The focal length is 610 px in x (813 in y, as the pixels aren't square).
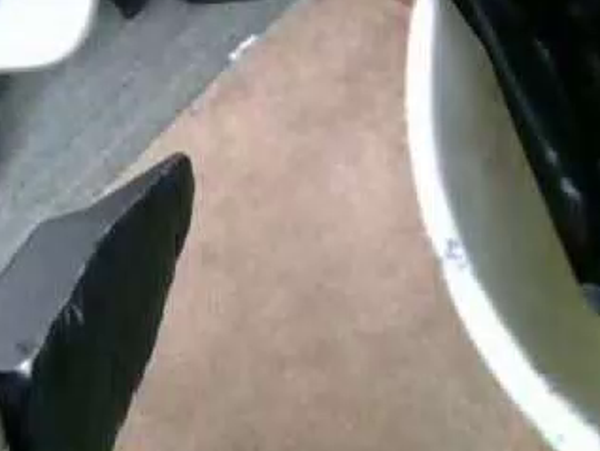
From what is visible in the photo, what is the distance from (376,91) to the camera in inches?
27.13

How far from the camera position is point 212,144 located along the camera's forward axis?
73.4 cm

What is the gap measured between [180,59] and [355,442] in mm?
454

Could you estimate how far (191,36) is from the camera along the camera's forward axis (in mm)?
825

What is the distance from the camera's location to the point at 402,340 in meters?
0.567

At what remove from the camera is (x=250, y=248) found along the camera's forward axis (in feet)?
2.178

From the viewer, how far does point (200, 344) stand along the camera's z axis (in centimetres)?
64.3

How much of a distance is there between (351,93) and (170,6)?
309 millimetres

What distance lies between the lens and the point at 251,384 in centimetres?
60.7

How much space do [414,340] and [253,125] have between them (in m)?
0.283

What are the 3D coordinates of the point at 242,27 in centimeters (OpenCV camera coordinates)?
(-7.4, -19.4, 80.1)

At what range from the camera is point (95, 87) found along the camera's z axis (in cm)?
84.7

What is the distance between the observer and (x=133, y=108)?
0.807m

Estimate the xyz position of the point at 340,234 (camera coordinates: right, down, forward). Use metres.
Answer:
(0.042, 0.006, 0.634)

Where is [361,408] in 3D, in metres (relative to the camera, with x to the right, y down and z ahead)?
(0.055, 0.121, 0.556)

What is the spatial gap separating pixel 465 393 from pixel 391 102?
0.263 m

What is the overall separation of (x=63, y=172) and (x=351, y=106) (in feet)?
1.220

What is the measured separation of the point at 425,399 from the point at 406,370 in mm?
27
